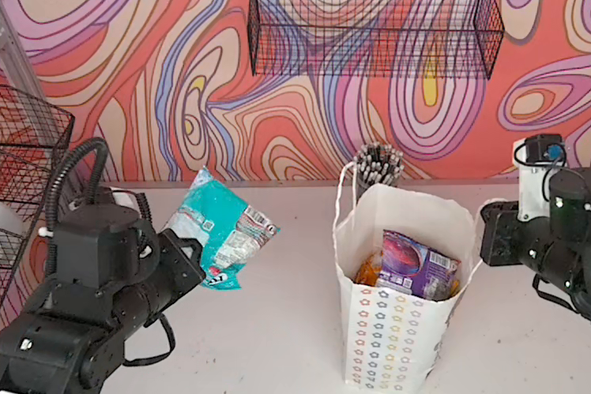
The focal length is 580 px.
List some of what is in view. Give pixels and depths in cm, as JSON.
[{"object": "pencil cup with pencils", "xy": [378, 163], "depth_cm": 101.2}]
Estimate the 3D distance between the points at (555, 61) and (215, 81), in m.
0.63
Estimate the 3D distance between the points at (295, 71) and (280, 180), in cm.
26.8
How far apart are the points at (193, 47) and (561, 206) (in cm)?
75.1
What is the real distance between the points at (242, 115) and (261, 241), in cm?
48.8
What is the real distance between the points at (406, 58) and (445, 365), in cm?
55.6
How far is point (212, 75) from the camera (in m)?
1.08
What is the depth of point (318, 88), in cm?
111.6
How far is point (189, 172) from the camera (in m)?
1.25
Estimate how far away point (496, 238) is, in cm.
63.3
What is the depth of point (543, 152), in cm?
61.3
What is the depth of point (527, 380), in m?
0.95
